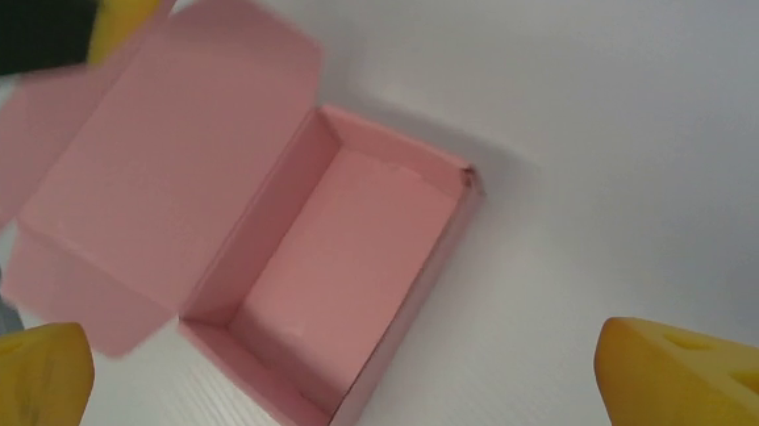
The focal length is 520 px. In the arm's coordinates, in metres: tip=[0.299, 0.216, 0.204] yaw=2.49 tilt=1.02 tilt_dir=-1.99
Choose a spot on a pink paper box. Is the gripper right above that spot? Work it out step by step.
Pink paper box: pixel (178, 179)
Spot straight below the gripper: (479, 405)
Offset right in the image ≈ -0.139 m
Offset up in the image ≈ 0.113 m
Image right, in the arm's axes = (cos(yaw), sin(yaw)) = (cos(2.49), sin(2.49)) = (-0.795, 0.606)
Image up, in the arm's axes = (-sin(yaw), cos(yaw)) = (-0.606, -0.795)
Move = offset right * image right + offset up * image up = -0.139 * (-0.795, 0.606) + 0.113 * (-0.606, -0.795) = (0.042, -0.174) m
Target = tip + move = (0.299, 0.216) + (0.042, -0.174) = (0.341, 0.042) m
Length of the move = sqrt(0.042^2 + (-0.174)^2) = 0.179 m
Lined up (within 0.02 m)? 0.179 >= 0.02, so no
